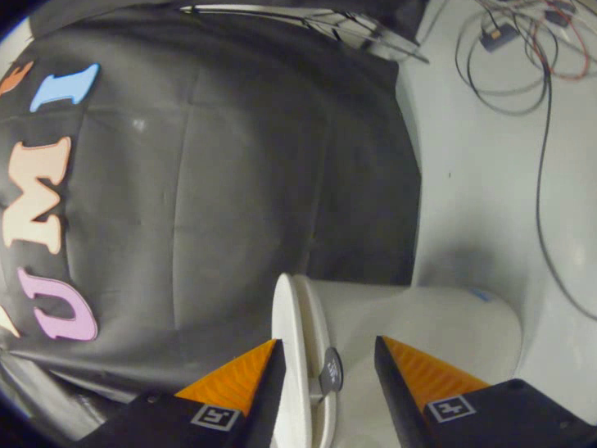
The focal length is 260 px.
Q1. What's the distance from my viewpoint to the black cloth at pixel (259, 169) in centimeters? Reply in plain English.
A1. Close to 52.1 centimeters.

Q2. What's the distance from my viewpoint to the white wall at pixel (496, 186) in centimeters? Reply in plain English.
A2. Close to 32.1 centimeters.

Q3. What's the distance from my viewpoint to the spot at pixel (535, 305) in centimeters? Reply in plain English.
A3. Close to 21.7 centimeters.

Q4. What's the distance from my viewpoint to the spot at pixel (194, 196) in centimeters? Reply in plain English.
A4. Close to 51.8 centimeters.

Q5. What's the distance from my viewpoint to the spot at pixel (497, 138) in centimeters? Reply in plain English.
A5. Close to 31.2 centimeters.

